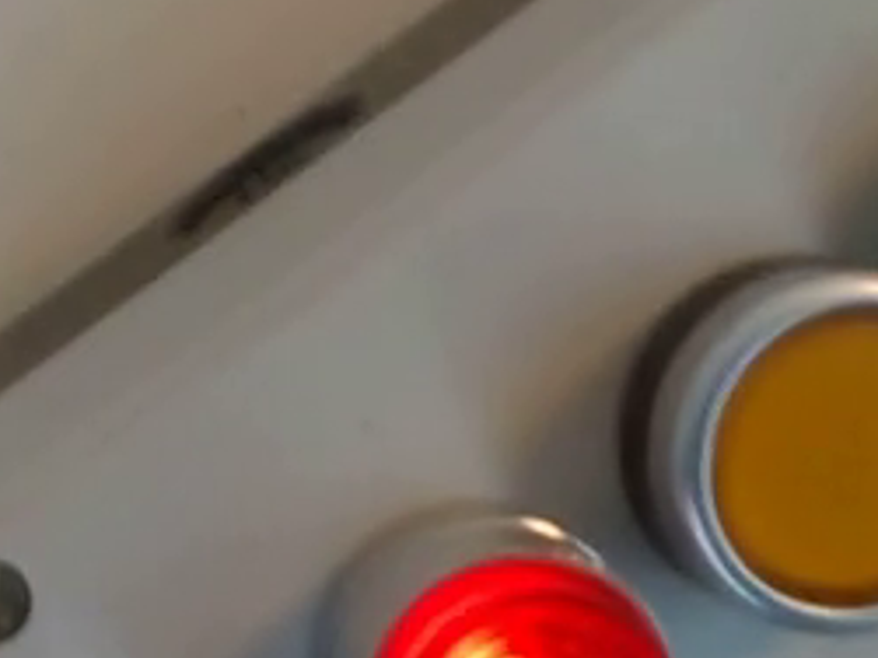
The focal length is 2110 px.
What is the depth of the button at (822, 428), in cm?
16.4
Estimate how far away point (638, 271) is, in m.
0.170
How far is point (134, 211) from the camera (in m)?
0.228
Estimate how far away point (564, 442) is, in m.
0.171
